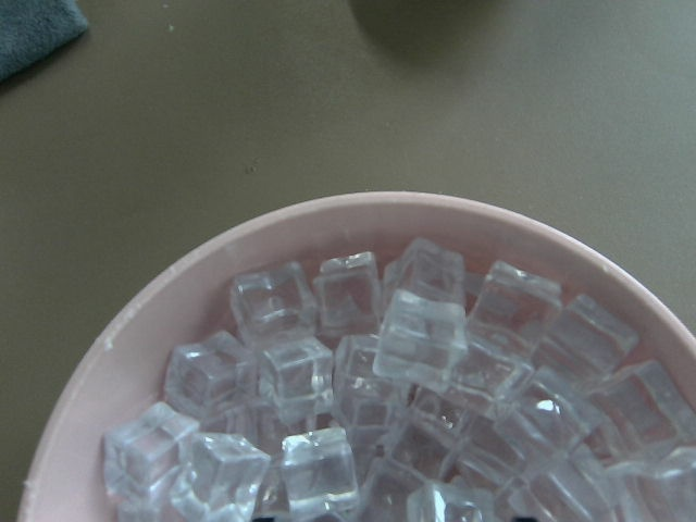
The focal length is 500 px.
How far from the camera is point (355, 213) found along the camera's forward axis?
0.540 ft

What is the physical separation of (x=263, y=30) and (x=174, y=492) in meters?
0.218

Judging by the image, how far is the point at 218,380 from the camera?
0.557 feet

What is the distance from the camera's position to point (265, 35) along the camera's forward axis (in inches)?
10.26

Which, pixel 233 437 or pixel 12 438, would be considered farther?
pixel 12 438

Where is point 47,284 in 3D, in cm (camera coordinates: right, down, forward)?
(-14.7, 1.2, 24.4)

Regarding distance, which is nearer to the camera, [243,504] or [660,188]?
[243,504]

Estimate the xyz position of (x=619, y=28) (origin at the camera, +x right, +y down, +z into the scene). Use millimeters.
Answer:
(137, -118, 255)

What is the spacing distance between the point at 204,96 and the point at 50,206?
9.4 cm

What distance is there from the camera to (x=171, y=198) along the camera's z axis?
248mm

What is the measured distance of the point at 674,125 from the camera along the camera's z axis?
24.6 centimetres

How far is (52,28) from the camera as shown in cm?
25.2

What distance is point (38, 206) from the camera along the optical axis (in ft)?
0.820

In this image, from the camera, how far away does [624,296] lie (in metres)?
0.157

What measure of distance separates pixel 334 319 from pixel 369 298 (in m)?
0.014

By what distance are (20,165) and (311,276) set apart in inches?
7.11

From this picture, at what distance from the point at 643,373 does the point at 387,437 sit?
8.5 centimetres

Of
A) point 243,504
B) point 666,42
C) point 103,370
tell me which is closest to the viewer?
point 103,370

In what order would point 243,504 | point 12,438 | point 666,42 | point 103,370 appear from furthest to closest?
point 666,42, point 12,438, point 243,504, point 103,370

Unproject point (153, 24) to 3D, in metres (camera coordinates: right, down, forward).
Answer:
(-0.103, -0.123, 0.264)

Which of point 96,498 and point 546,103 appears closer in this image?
point 96,498

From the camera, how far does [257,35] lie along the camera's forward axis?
0.261m

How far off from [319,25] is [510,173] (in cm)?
12.4
